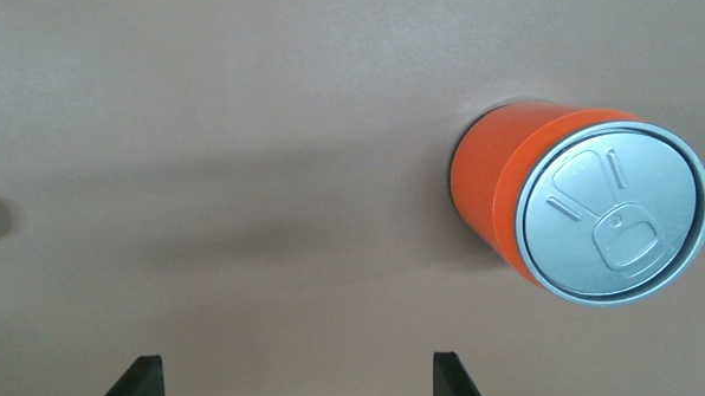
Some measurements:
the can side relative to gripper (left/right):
Right.
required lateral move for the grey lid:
Right.
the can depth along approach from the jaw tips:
223mm.
